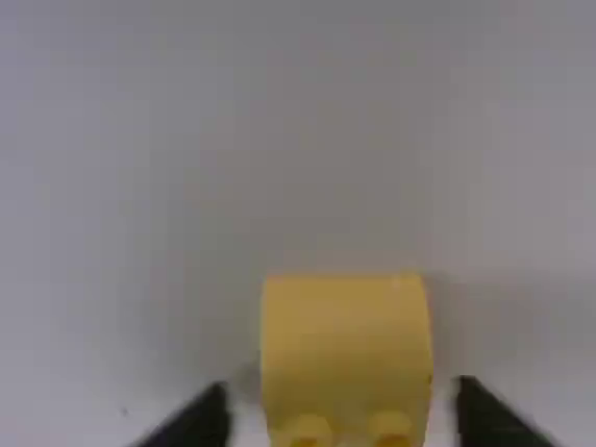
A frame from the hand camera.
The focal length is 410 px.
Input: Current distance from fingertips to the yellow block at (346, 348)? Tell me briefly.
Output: roughly 0.027 metres
